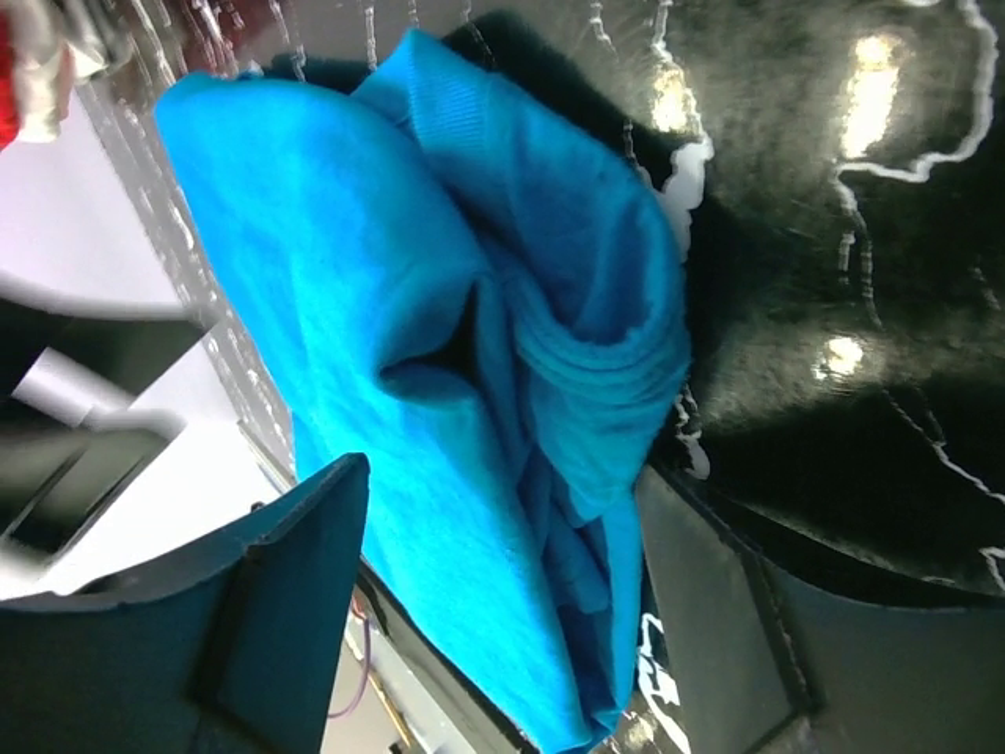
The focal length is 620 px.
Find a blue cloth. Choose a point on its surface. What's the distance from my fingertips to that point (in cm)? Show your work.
Where the fingertips would meet: pixel (501, 464), depth ≈ 14.9 cm
Blue cloth: pixel (448, 274), depth ≈ 11.0 cm
Forward = object depth − fingertip depth = 11.0 − 14.9 = -3.9 cm
Right of the fingertips ≈ -0.9 cm
Down from the fingertips ≈ -3.9 cm
Straight-line distance = √(forward² + right² + down²) = √((-3.9)² + (-0.9)² + (-3.9)²) = 5.6 cm
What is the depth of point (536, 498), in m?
0.148
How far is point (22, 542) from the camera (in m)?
0.269
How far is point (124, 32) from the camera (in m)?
0.348
